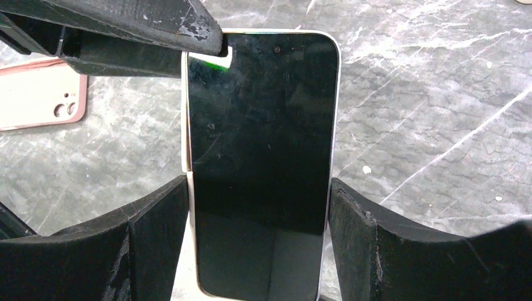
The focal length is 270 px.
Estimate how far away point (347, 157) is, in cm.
23.3
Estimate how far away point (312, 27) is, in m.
0.257
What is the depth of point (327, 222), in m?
0.140
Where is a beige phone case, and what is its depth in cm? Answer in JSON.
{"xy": [43, 88], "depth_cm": 31.3}
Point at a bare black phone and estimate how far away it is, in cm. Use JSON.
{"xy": [261, 91], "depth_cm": 11.6}
